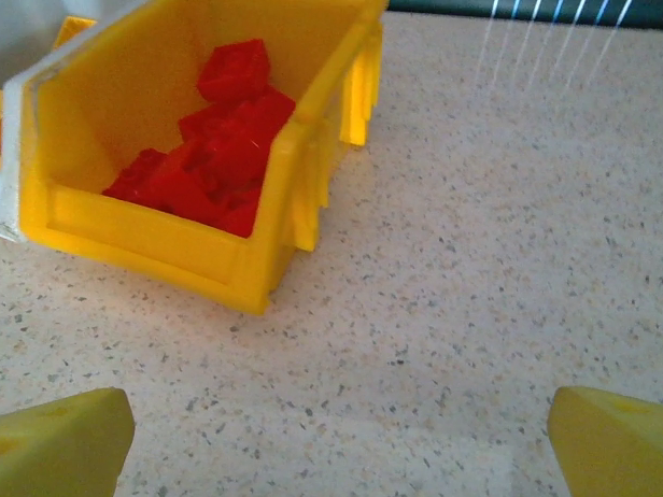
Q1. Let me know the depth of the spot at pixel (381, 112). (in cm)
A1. About 29 cm.

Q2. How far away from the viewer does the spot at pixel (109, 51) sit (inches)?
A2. About 8 in.

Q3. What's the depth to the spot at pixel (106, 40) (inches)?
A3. About 8 in.

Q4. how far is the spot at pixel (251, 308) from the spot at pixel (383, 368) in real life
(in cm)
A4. About 6 cm.

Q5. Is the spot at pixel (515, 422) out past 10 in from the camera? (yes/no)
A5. No.

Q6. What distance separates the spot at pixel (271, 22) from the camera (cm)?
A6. About 25 cm.

